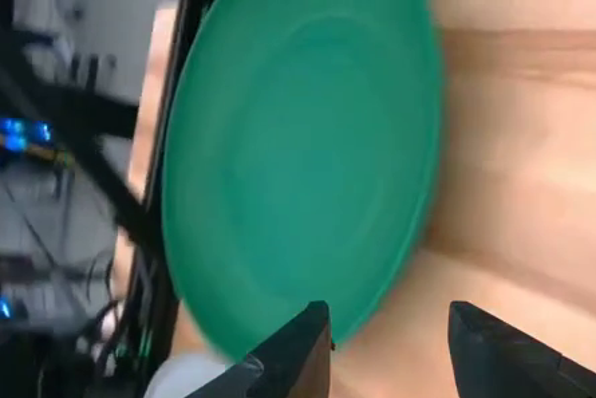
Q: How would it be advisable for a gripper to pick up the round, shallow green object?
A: Grasp it gently by the rim.
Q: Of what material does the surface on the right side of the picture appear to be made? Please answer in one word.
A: Wood
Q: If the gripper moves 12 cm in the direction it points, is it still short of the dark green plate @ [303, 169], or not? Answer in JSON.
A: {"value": true}
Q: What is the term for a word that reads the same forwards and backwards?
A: A palindrome.
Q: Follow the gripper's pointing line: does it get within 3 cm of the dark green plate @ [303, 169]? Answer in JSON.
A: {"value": false}
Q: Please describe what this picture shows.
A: A green plate is seen from above near the dark fingers of a gripper, with a pale wooden surface beneath and blurred equipment to the left.
